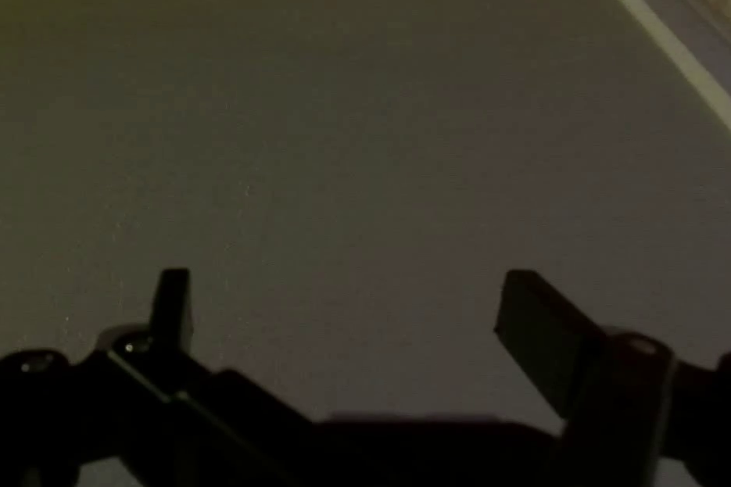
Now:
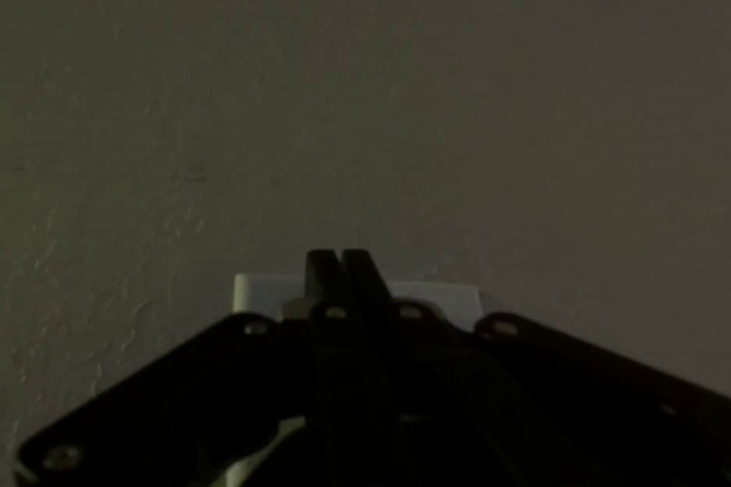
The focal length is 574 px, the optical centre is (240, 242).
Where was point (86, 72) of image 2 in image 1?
[94, 337]
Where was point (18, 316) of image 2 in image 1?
out of view
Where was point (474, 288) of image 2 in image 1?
out of view
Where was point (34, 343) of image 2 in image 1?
out of view
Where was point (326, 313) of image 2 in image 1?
on the gripper
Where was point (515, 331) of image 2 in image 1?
on the gripper
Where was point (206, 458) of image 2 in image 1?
on the gripper
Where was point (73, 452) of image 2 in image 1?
on the gripper
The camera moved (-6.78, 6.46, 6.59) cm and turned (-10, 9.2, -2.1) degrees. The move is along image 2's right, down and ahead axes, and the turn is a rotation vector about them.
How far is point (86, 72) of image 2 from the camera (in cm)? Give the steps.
Match in image 1: (94, 337)
Lens distortion: small
Corrected for the turn = (94, 337) rotated by (10, -9.2, 2.1) degrees = (-8, 231)
Disparity in y = 231 - 72 = 159 px
Pixels from centre = 231 - 242 = -11 px
Depth = (focal length × move down - pixels from centre × move ahead) / disparity = (574 × 6.46 - (-11) × 6.59) / 159 = (3708.04 - (-72.49)) / 159 = 3780.53 / 159 = 23.8 cm
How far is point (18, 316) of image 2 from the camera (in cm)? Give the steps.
Match in image 1: out of view, so can't triangulate
Depth by eye ≈ 17.7 cm
